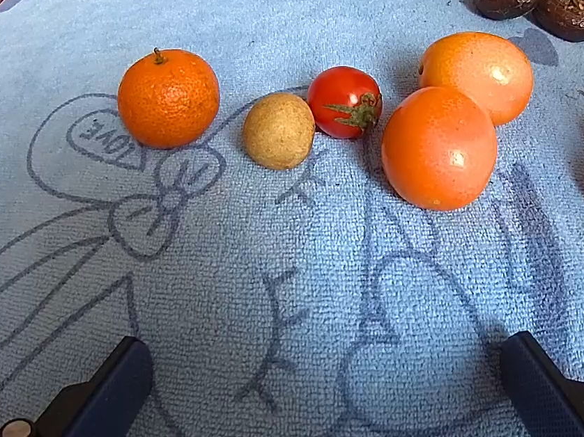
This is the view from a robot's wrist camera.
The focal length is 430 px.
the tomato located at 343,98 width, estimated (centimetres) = 2.5
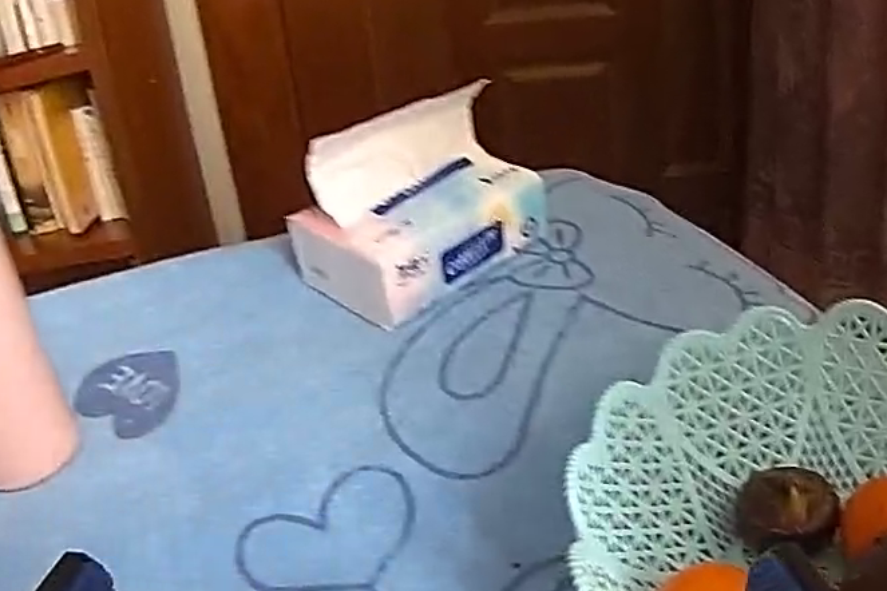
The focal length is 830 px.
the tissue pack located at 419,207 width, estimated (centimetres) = 13.2
